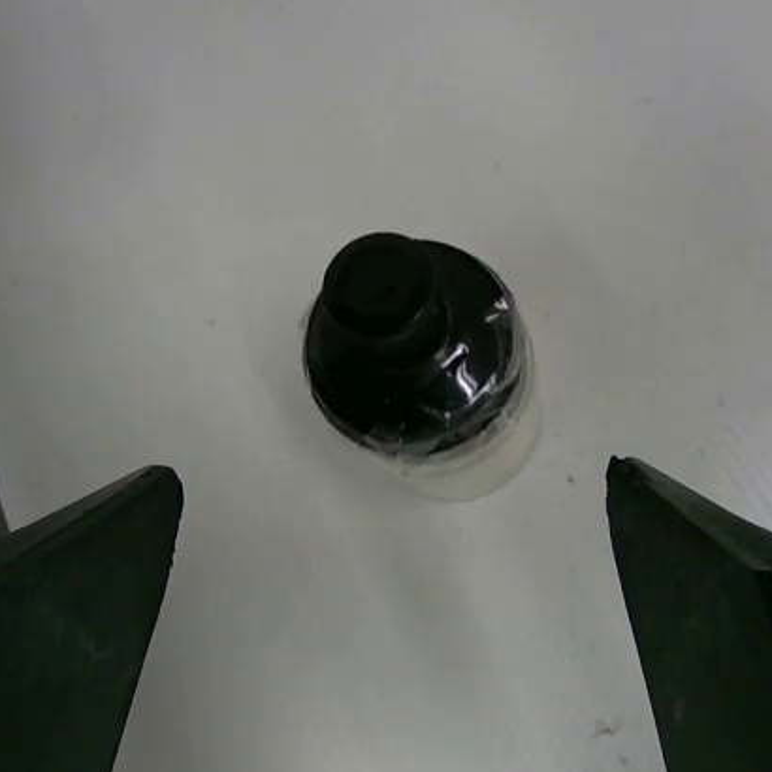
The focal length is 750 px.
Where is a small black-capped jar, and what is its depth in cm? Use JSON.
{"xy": [420, 366], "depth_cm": 16.4}
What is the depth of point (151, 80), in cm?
35.2
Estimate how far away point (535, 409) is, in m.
0.284
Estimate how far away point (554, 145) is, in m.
0.309
